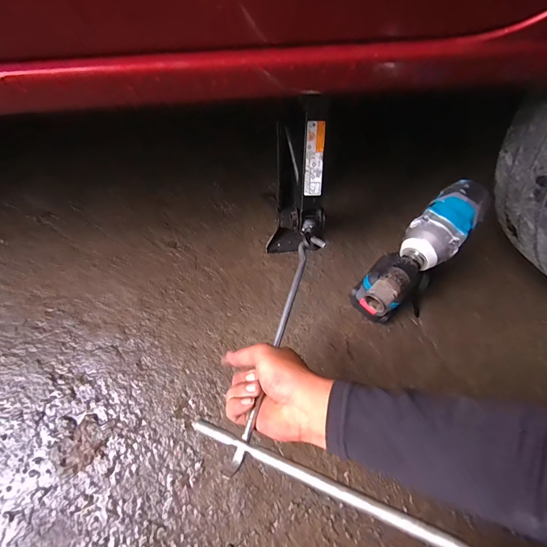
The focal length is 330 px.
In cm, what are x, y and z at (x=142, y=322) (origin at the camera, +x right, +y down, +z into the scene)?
(-22.0, 8.2, 54.7)

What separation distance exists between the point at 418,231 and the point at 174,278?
1.324ft

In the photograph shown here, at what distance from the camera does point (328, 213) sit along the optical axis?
64.3 centimetres

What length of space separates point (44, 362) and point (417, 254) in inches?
22.25

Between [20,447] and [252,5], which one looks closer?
[20,447]

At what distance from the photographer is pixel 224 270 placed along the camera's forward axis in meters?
0.59

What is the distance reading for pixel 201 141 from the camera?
2.401 ft

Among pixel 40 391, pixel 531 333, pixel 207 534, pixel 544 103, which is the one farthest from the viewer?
pixel 531 333

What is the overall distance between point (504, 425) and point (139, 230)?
60.3 cm

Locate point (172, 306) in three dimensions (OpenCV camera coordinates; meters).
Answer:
(-0.175, 0.056, 0.563)

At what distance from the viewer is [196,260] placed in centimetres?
59.8

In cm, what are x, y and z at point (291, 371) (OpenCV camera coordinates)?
(1.7, 9.3, 31.0)

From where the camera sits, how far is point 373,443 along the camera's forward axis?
271 millimetres

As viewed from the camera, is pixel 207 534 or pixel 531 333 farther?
pixel 531 333

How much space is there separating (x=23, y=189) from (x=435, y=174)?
841 millimetres

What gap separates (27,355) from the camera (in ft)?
1.69

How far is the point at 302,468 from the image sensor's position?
0.973ft

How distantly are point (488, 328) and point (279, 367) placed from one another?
0.46 metres

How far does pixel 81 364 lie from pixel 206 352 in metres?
0.20

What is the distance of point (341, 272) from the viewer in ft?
1.98

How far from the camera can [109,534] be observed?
42.9cm

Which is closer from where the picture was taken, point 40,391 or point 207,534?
point 207,534

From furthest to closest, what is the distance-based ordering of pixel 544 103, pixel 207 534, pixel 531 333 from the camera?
1. pixel 531 333
2. pixel 207 534
3. pixel 544 103
